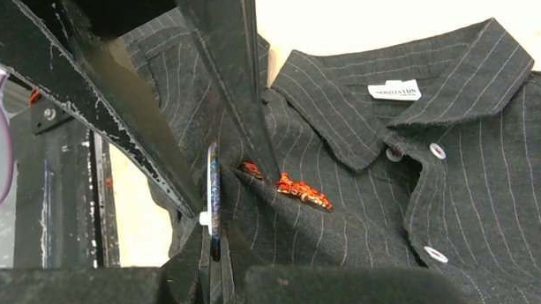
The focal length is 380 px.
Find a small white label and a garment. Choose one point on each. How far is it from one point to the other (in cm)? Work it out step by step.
Small white label: at (398, 91), depth ~ 27.4 cm
Garment: at (489, 203), depth ~ 22.5 cm
Offset in the image plane ~ 7.9 cm
Depth offset = 27.4 - 22.5 = 4.9 cm
Distance = sqrt(offset in the image plane**2 + depth offset**2) = sqrt(7.9**2 + 4.9**2) = 9.3 cm
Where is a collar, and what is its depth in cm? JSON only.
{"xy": [473, 62], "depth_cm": 24.8}
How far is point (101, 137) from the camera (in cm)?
41.7
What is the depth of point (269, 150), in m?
0.123
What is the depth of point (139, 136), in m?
0.114
